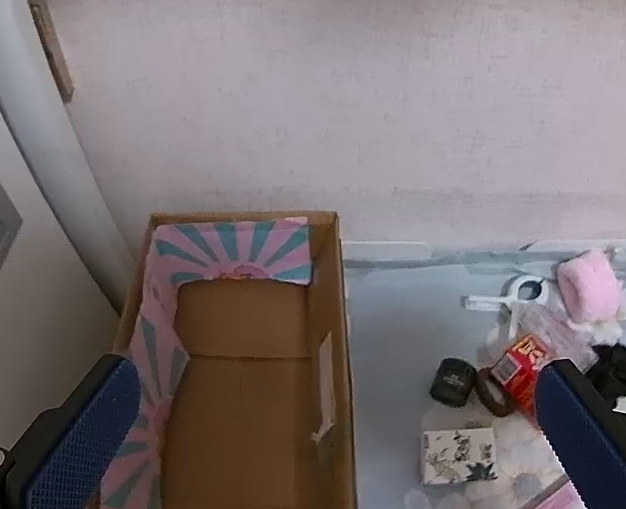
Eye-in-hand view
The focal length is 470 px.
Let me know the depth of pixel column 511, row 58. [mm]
282

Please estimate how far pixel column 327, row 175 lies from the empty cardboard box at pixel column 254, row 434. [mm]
224

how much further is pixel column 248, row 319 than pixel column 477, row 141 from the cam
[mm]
103

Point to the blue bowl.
no blue bowl visible

